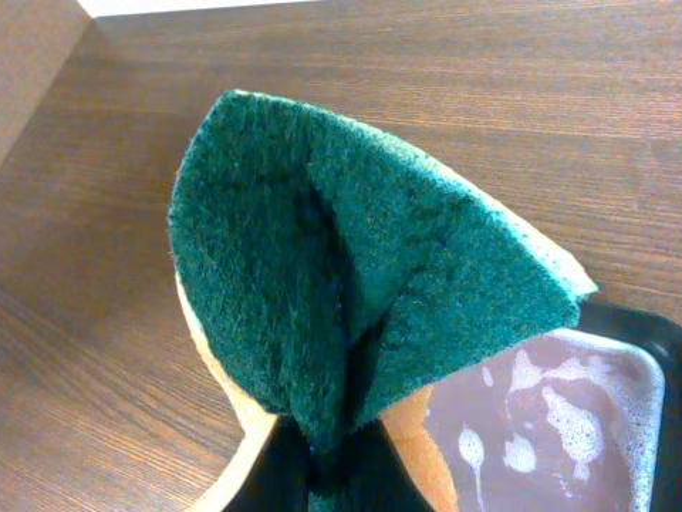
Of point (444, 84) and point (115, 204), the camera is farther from point (115, 204).
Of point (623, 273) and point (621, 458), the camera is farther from point (623, 273).
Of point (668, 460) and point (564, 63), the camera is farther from point (564, 63).
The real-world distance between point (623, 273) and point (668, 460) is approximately 4.0 in.
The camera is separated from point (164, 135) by 17.9 in.
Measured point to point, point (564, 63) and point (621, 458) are 10.7 in apart.
